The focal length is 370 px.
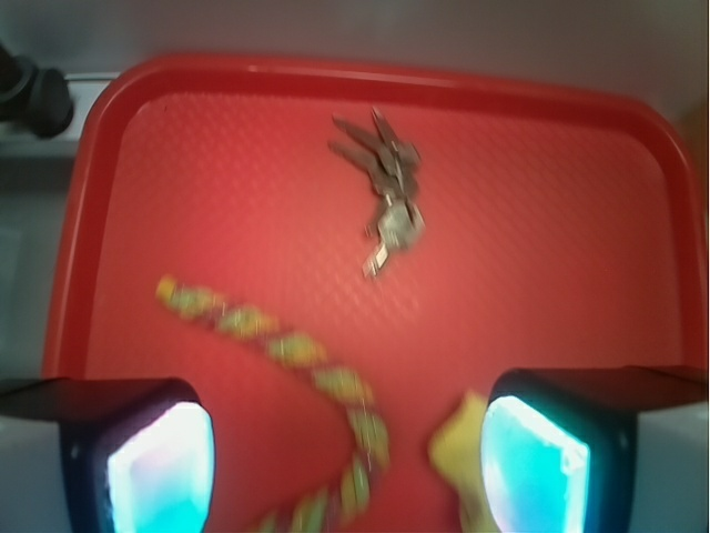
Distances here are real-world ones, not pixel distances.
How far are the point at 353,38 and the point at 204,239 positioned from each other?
6.27 inches

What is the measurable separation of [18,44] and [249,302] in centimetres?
25.1

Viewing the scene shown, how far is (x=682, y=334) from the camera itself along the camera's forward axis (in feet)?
0.75

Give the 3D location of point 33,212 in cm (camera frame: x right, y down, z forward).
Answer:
(-22.8, -4.4, 25.8)

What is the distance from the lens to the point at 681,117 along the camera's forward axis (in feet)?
0.81

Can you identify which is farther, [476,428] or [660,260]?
[660,260]

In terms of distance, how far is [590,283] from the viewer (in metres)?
0.23

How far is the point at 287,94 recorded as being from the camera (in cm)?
24.2

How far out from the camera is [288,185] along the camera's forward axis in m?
0.23

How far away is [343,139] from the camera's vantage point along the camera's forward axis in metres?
0.24

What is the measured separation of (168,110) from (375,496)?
272 millimetres

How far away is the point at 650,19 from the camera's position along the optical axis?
0.626 feet

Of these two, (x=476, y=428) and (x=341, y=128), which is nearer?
(x=476, y=428)

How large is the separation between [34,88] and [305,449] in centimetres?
28.0

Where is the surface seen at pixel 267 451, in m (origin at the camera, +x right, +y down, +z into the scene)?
(-0.039, 0.101, 0.202)

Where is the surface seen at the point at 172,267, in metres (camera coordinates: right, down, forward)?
(-0.099, -0.003, 0.218)

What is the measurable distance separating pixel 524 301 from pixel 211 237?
19.8 centimetres

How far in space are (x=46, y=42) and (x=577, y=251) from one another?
0.39 meters

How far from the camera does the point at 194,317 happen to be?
0.21 m

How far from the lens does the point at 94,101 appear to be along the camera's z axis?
245 mm
